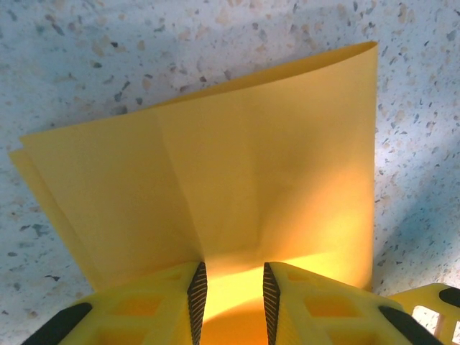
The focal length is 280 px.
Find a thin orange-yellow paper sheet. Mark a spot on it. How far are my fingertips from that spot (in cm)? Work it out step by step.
Where the fingertips would meet: at (233, 274), depth ~ 9.3 cm
Thin orange-yellow paper sheet: at (240, 174), depth ~ 8.4 cm
Forward = object depth - fingertip depth = 8.4 - 9.3 = -0.9 cm
Right of the fingertips ~ 0.2 cm
Down from the fingertips ~ -3.4 cm
Straight-line distance = sqrt(forward**2 + right**2 + down**2) = sqrt((-0.9)**2 + 0.2**2 + (-3.4)**2) = 3.5 cm
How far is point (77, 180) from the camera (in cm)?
6.9
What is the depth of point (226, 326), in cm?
10.6
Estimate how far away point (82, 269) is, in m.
0.079
